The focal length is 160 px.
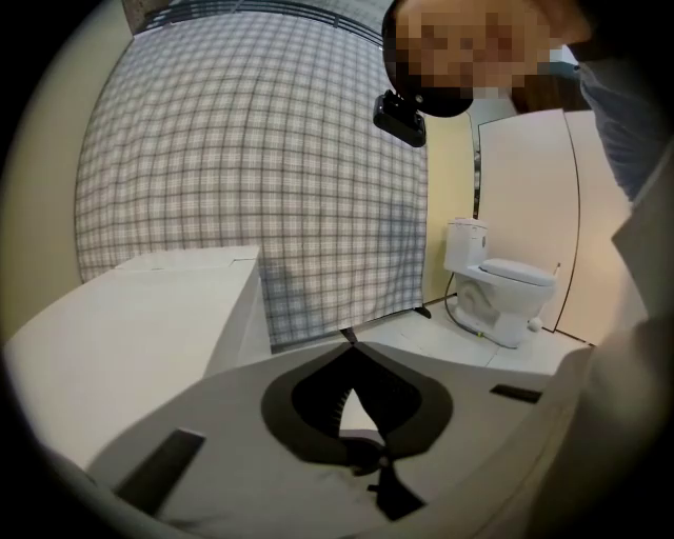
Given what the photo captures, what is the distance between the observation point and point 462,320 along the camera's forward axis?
849 millimetres

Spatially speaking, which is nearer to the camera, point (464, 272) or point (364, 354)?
point (364, 354)

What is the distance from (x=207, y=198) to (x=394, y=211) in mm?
785

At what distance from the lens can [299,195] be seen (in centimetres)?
55.1

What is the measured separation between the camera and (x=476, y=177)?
1.051 metres

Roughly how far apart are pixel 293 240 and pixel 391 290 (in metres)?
0.576

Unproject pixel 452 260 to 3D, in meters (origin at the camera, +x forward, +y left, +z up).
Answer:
(0.834, -0.643, 0.041)

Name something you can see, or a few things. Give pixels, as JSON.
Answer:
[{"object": "toilet", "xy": [503, 294]}]

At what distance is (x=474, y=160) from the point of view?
3.329ft

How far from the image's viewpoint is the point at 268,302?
58.8 cm

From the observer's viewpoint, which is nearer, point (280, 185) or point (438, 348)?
point (280, 185)

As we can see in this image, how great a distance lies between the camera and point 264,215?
0.514 metres

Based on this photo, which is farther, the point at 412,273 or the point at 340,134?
the point at 412,273

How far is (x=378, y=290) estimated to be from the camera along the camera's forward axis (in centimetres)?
81.4

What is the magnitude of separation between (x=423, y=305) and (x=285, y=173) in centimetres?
114.3

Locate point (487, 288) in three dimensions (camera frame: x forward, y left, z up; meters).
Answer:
(0.714, -0.809, -0.122)

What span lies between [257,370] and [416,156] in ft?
3.454

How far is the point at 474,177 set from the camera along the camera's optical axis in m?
1.043
